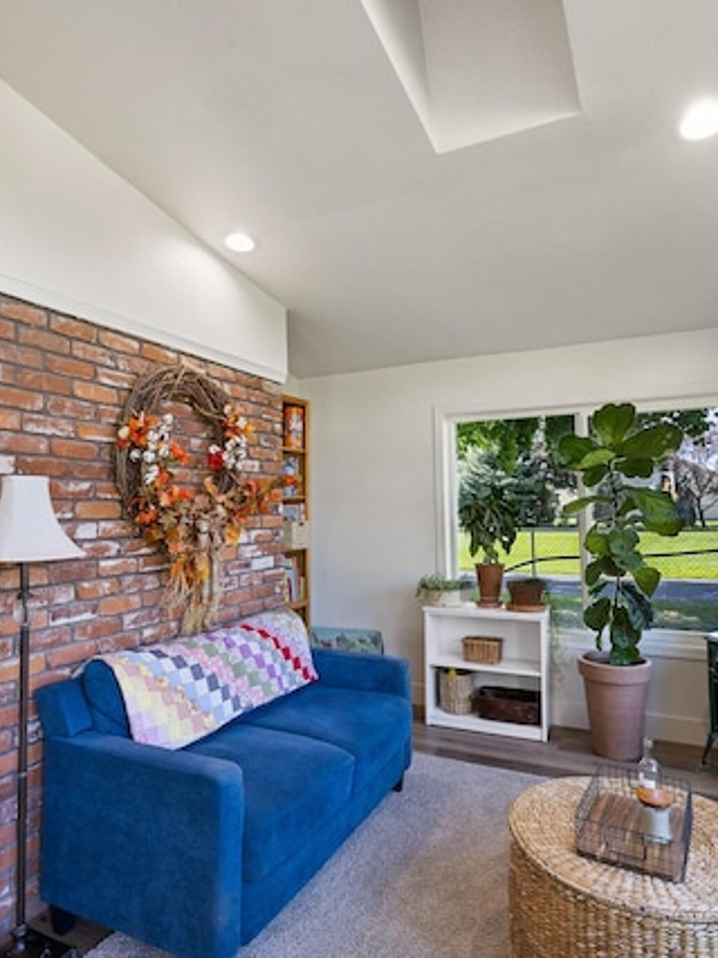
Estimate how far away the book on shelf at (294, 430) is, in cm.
405.5
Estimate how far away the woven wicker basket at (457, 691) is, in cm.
377.7
